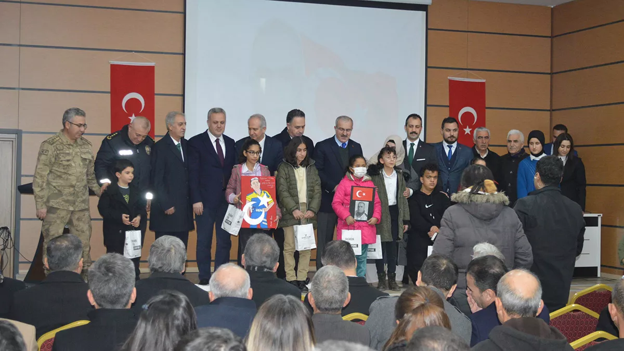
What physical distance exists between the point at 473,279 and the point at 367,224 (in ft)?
8.35

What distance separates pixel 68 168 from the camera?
5.26 metres

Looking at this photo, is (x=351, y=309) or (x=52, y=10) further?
(x=52, y=10)

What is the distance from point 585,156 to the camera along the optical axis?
7.48 metres

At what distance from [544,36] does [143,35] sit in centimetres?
529

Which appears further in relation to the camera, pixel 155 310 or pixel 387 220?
pixel 387 220

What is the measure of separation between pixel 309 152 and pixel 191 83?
199 centimetres

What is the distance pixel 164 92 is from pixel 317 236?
2.67 metres

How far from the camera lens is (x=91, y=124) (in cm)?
679

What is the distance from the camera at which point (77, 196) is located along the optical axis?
17.3 feet

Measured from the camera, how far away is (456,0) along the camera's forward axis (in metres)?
7.77

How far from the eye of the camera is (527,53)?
8000mm

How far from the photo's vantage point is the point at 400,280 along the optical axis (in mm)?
6188

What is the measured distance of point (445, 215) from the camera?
11.9 ft

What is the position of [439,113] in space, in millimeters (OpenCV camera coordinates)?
(1667, -808, 7668)

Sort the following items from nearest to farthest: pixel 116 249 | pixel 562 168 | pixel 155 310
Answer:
pixel 155 310, pixel 562 168, pixel 116 249

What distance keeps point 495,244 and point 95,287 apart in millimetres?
2268

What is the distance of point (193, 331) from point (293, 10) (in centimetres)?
634

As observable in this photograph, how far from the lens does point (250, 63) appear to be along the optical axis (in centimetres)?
713

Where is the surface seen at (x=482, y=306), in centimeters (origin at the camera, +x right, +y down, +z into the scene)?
(83, 64, 287)

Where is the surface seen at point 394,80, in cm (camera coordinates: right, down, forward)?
(106, -122, 755)

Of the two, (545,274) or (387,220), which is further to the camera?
(387,220)

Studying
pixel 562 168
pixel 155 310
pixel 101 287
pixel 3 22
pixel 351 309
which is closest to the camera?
pixel 155 310
